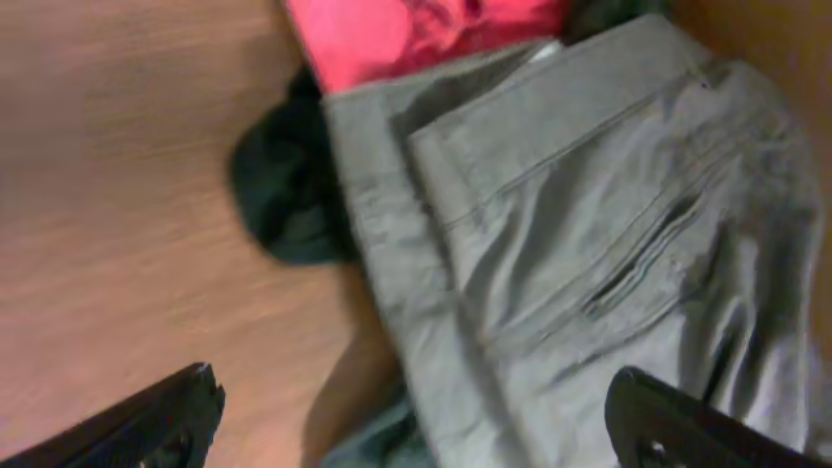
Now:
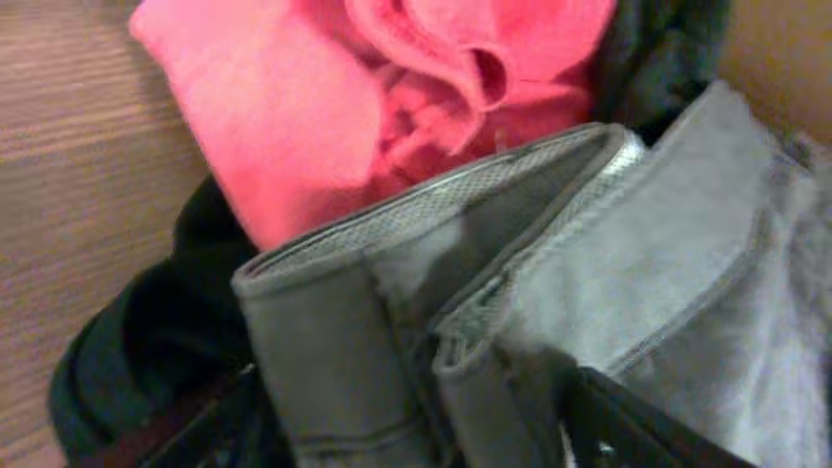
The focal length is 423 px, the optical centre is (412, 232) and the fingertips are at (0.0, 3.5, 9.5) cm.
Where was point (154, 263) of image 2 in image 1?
[271, 110]
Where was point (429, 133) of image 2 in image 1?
[433, 38]
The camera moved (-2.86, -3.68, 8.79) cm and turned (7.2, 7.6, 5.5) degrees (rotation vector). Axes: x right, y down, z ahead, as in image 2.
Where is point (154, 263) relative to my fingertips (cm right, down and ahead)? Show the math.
In image 1: (271, 110)
Lens distortion: small
Corrected for the turn = (271, 110) rotated by (-7.2, -7.6, -5.5) degrees = (201, 178)
Parallax in y = 178 - 263 = -85 px
Pixels from centre = 178 - 232 = -54 px
Depth = (focal length * move down - pixels from centre * move ahead) / parallax = (423 * (-3.68) - (-54) * 8.79) / (-85) = (-1556.64 - (-474.66)) / (-85) = -1081.98 / (-85) = 12.7 cm
Right of the camera = (x - centre x) * depth / focal length = (154 - 412) * 12.7 / 423 = -7.7 cm
Down from the camera = (y - centre y) * depth / focal length = (263 - 232) * 12.7 / 423 = 0.9 cm
Offset = (right, down, depth) - fingertips = (-7.7, 0.9, 12.7) - (0.0, 3.5, 9.5) = (-7.7, -2.6, 3.2) cm
Between the fingers? no
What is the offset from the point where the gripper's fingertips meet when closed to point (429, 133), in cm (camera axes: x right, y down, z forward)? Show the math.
In image 1: (433, 38)
Lens distortion: small
Corrected for the turn = (433, 38) rotated by (-7.2, -7.6, -5.5) degrees = (362, 100)
Parallax in x = 362 - 429 = -67 px
Pixels from centre = 362 - 412 = -50 px
Depth = (focal length * move right - pixels from centre * move ahead) / parallax = (423 * (-2.86) - (-50) * 8.79) / (-67) = (-1209.78 - (-439.5)) / (-67) = -770.28 / (-67) = 11.5 cm
Right of the camera = (x - centre x) * depth / focal length = (429 - 412) * 11.5 / 423 = 0.5 cm
Down from the camera = (y - centre y) * depth / focal length = (133 - 232) * 11.5 / 423 = -2.7 cm
Offset = (right, down, depth) - fingertips = (0.5, -2.7, 11.5) - (0.0, 3.5, 9.5) = (0.5, -6.2, 2.0) cm
Between the fingers? no
